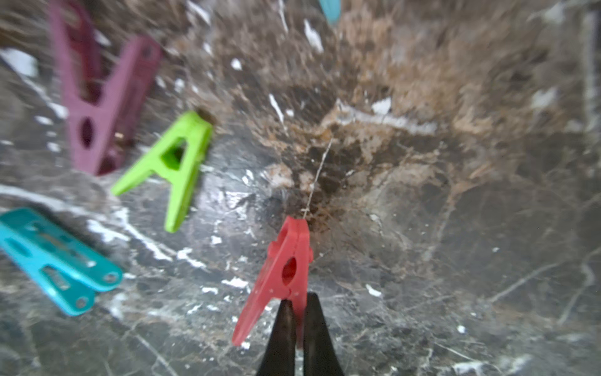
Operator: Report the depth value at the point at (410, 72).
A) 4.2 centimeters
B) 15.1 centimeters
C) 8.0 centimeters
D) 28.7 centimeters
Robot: C
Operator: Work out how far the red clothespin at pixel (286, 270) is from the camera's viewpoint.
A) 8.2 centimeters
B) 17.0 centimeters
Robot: A
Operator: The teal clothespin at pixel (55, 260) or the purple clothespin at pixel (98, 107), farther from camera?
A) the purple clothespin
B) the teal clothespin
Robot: B
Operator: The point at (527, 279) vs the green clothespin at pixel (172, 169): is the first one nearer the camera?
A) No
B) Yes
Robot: A
